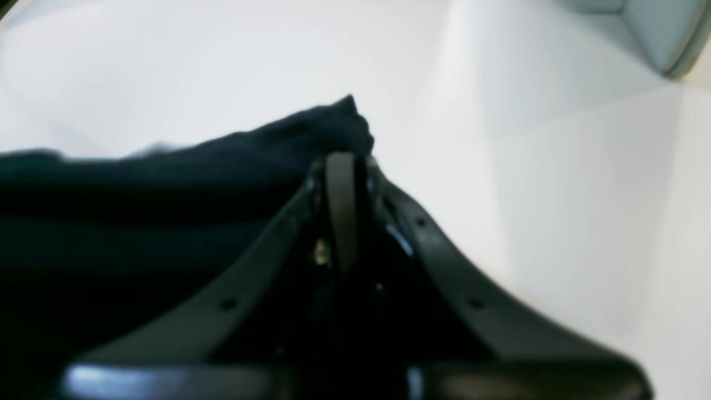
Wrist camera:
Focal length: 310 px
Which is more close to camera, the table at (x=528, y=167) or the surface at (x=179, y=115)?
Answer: the table at (x=528, y=167)
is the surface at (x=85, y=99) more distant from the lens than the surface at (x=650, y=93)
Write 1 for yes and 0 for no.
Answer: 1
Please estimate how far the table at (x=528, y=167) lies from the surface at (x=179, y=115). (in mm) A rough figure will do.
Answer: approx. 298 mm
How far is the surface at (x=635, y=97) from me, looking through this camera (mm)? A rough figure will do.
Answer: approx. 249 mm
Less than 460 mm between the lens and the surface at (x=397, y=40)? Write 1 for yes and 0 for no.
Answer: 1
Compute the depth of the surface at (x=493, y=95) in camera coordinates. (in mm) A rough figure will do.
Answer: approx. 262 mm
